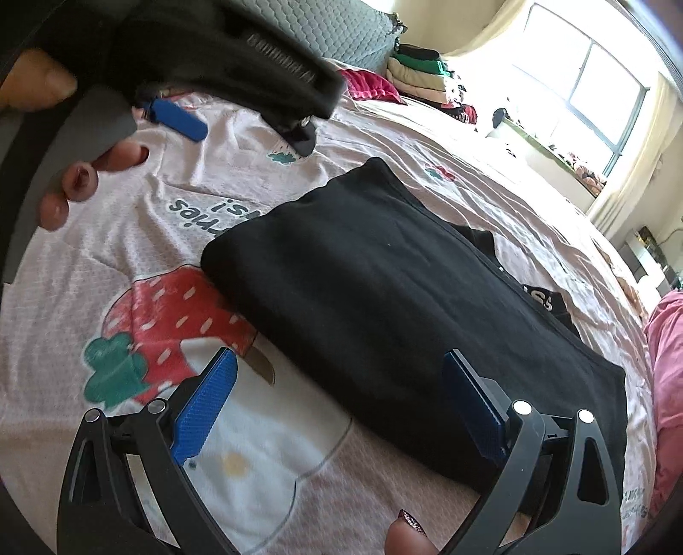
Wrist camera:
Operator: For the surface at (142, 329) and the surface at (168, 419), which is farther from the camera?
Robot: It's the surface at (142, 329).
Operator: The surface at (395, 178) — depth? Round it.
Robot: The depth is 25cm.
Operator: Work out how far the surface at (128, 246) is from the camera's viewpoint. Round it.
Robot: That's 14cm.
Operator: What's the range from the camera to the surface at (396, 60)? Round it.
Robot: Roughly 129cm.
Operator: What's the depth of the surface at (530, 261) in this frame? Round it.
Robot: Its depth is about 30cm.
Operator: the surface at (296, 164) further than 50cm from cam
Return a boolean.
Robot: false
